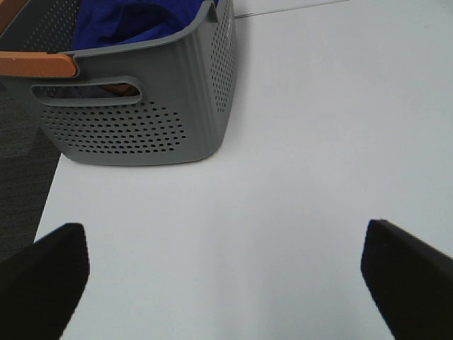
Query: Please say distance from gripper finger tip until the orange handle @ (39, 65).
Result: roughly 11.7 inches
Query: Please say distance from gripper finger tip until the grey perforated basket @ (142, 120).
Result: roughly 11.8 inches
